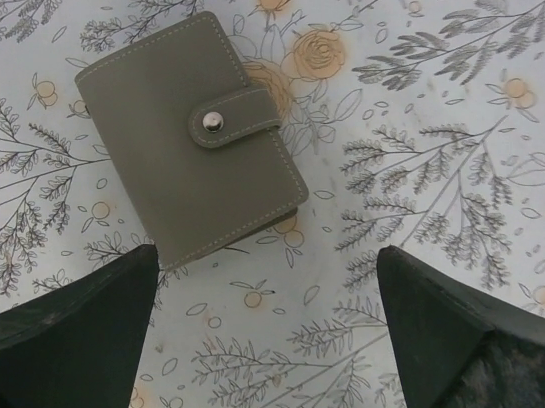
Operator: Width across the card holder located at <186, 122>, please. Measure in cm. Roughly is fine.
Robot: 8 cm
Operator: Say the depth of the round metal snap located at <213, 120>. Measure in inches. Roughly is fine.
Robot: 8 in
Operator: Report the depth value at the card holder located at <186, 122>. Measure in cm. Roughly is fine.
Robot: 20 cm
